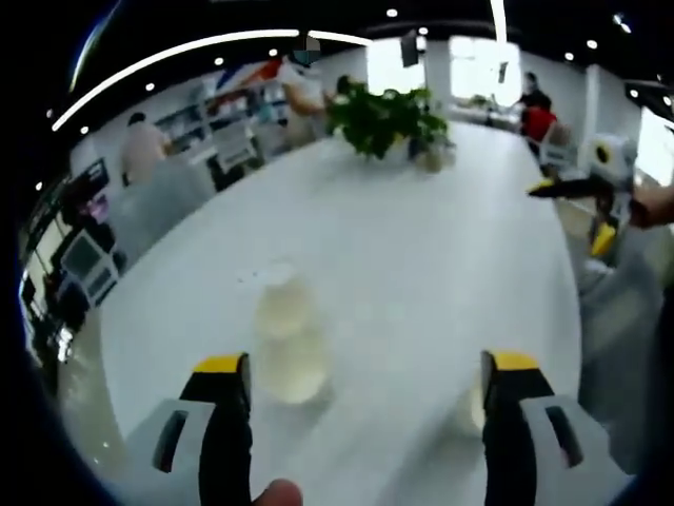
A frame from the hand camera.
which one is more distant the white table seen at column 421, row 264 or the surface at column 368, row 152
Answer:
The surface at column 368, row 152
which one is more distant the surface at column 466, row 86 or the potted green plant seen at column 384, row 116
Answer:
The surface at column 466, row 86
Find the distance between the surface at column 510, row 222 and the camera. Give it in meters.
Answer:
0.446 meters
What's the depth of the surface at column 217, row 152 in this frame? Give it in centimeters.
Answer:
201.3 centimeters
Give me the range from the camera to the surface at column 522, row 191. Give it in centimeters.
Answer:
56.1 centimeters
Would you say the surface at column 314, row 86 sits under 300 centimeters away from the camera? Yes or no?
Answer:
Yes
